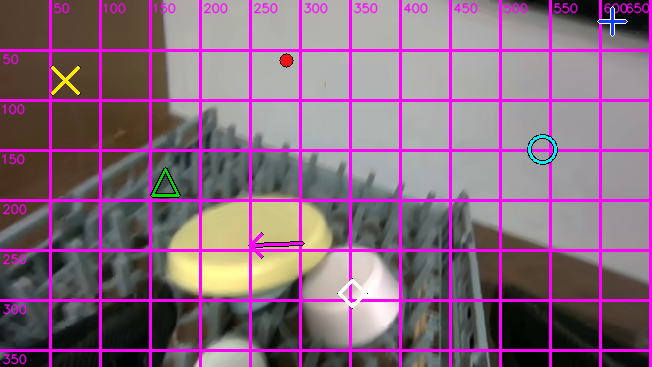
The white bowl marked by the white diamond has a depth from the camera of 33.8 cm.
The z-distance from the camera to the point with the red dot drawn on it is 63.0 cm.
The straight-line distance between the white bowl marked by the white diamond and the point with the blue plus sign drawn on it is 52.2 cm.
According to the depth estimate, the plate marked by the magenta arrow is 33.6 cm from the camera.
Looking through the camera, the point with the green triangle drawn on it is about 53.2 cm away.
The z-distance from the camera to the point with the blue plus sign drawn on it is 46.1 cm.
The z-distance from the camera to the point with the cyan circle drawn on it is 57.2 cm.
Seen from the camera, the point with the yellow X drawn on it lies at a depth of 52.0 cm.
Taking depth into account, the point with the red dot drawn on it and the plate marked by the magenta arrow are 41.9 cm apart.
